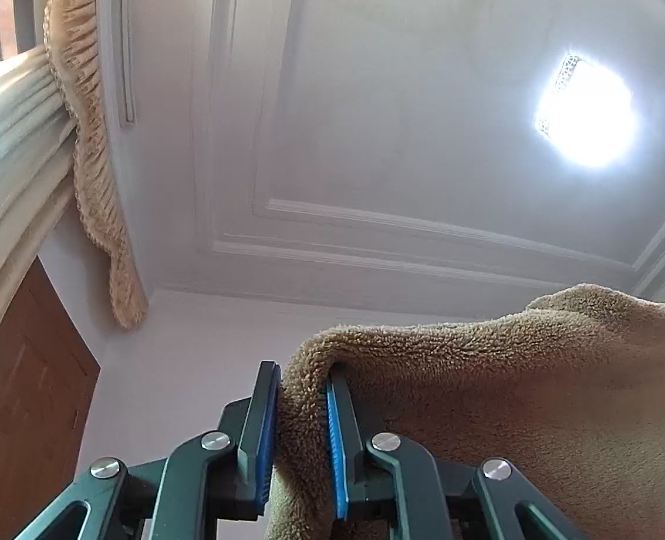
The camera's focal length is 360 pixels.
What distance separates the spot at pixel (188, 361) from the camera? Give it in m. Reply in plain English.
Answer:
2.03 m, roughly.
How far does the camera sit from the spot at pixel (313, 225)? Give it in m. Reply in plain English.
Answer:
Roughly 2.06 m from the viewpoint.
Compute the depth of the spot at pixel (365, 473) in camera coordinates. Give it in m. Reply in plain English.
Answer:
Looks like 0.07 m.
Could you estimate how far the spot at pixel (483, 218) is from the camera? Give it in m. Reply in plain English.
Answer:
2.06 m.
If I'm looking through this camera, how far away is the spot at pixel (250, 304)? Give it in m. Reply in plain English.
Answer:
Its depth is about 2.42 m.
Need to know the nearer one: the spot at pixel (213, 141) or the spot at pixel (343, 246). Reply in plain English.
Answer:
Looks like the spot at pixel (213, 141).
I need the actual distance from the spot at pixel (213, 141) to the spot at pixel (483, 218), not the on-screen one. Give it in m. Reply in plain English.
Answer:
About 1.58 m, straight-line.
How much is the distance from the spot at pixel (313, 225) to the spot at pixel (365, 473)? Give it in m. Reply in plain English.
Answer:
It's about 2.02 m.
